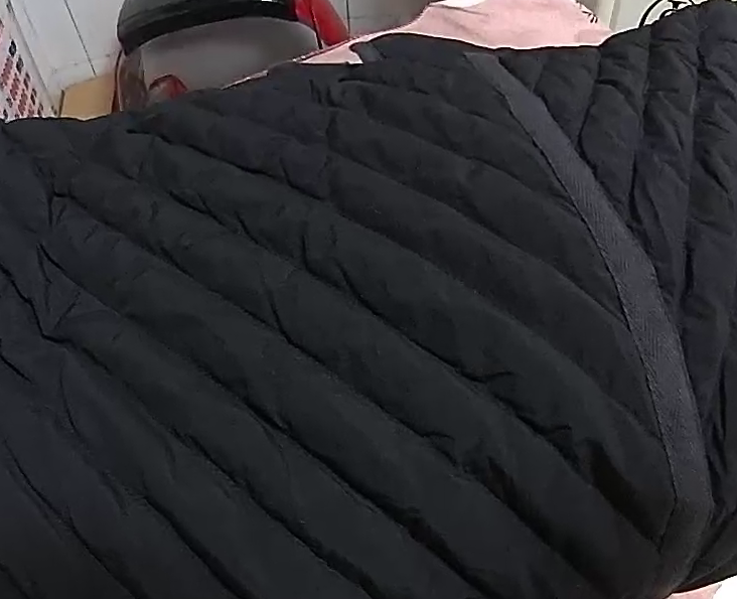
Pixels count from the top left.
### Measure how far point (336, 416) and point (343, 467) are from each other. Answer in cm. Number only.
1.2

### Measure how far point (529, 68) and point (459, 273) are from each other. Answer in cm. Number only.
10.4

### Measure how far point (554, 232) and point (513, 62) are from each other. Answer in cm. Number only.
9.1

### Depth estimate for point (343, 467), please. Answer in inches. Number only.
5.4

